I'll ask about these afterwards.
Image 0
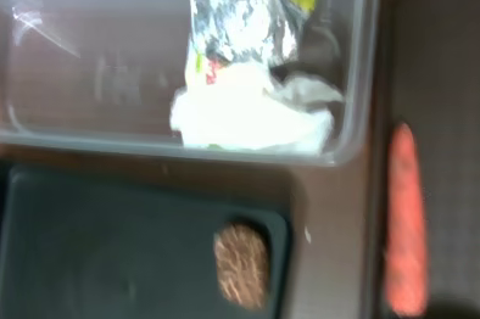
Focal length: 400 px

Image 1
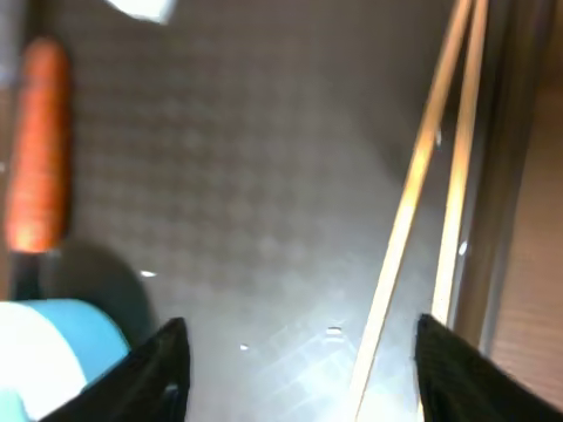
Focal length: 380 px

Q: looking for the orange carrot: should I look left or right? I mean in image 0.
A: right
